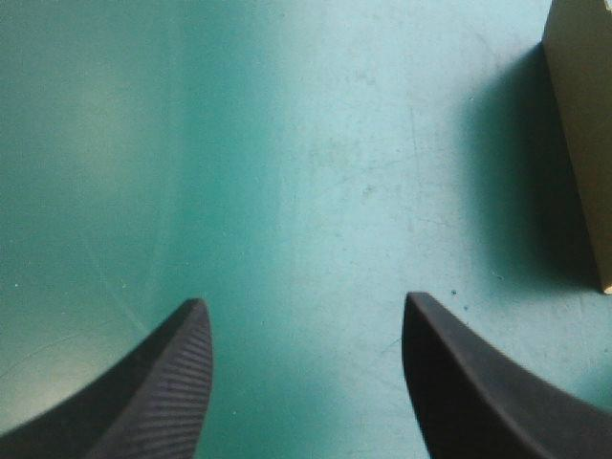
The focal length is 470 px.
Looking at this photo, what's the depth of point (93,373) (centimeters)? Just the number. 25.8
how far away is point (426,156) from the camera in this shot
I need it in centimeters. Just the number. 30.8
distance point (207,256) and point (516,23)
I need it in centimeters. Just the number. 27.5
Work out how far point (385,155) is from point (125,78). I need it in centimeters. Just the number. 18.1
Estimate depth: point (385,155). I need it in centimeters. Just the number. 30.8
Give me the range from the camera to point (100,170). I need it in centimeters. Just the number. 29.8
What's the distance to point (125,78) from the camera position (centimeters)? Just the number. 32.1
